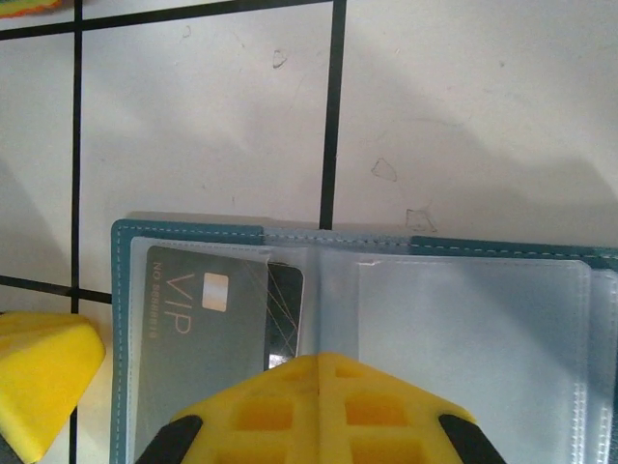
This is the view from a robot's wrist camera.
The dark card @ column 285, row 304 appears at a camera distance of 10.9 cm.
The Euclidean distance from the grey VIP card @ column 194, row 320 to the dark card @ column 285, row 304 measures 3.1 cm.
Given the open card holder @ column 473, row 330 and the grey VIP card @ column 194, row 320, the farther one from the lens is the grey VIP card.
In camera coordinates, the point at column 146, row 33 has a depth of 13.0 cm.
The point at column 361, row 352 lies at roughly 10.2 cm from the camera.
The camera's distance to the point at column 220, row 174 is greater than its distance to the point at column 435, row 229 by 2.0 cm.
